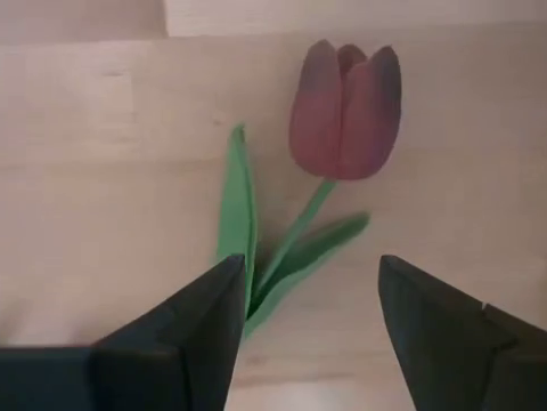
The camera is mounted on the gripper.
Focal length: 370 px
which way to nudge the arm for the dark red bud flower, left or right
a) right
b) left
a) right
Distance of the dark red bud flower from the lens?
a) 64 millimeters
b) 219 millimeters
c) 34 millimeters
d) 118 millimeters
d) 118 millimeters
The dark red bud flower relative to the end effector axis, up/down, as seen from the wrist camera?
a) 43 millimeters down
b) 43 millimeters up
b) 43 millimeters up
